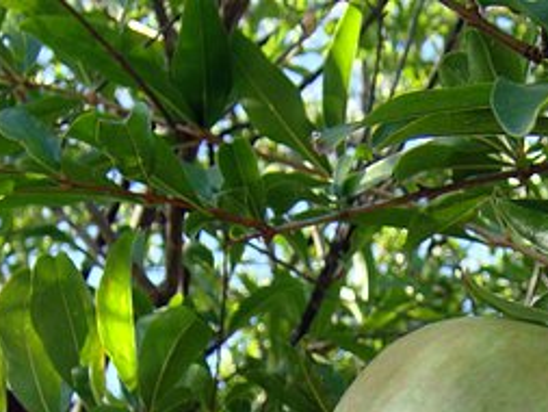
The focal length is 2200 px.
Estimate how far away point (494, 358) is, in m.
0.412
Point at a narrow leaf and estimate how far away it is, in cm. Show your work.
Position in the image: (118, 311)
Endpoints: (118, 239), (126, 389)
Size in pixels = √((126 − 118)² + (389 − 239)²) = 150 px
Actual size ≈ 3.8 cm
Distance from the camera = focal length × actual size ÷ size in pixels = 2200 × 3.8 ÷ 150 = 55.7 cm
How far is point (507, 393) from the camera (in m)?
0.404
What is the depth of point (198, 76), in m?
0.584
